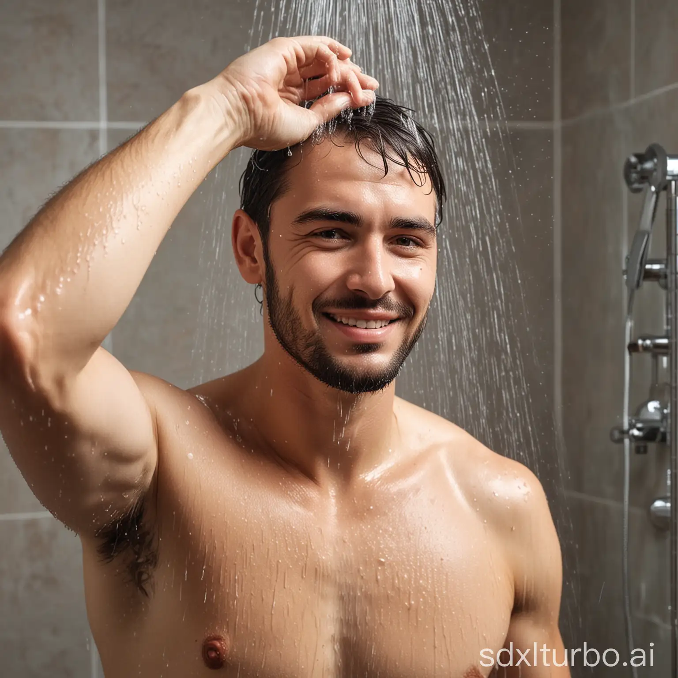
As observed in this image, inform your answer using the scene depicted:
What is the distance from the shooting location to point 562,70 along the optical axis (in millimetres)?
1787

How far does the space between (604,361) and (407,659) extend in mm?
917

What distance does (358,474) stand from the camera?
105cm

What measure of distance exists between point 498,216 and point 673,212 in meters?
0.48

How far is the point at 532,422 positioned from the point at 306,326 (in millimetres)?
1049

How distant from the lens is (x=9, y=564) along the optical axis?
1.73 metres

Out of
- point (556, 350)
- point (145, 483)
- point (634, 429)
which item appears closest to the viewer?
point (145, 483)

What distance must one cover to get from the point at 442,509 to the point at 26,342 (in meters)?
0.58

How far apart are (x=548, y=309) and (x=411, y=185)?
0.94 meters

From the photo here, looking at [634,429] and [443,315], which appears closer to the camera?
[634,429]

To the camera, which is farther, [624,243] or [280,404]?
[624,243]

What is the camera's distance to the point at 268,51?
0.87 m

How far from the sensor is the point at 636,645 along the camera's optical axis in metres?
1.58

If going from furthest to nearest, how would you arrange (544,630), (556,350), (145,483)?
1. (556,350)
2. (544,630)
3. (145,483)

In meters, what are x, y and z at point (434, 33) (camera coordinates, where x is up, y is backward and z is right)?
(0.66, -1.88, 0.20)

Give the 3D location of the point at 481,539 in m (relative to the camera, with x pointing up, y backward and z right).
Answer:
(-0.24, -1.05, 0.17)

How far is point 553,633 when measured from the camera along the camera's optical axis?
1086mm

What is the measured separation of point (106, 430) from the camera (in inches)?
29.7

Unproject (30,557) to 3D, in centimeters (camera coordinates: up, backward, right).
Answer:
(-43, -174, -61)

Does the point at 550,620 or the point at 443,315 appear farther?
the point at 443,315

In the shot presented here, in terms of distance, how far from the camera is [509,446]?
6.30ft

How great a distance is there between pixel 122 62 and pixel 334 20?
0.41 meters

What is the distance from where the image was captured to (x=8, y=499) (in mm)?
1714
